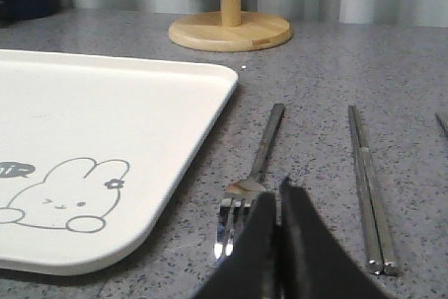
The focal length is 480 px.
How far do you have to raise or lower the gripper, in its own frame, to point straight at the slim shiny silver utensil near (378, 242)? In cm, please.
8.7 down
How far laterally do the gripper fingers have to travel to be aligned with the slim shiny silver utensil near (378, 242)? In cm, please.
5.0 to the right
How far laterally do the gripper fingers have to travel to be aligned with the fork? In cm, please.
2.1 to the left
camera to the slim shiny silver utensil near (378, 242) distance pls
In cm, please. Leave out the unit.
24.8
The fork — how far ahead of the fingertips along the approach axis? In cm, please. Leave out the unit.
12.9
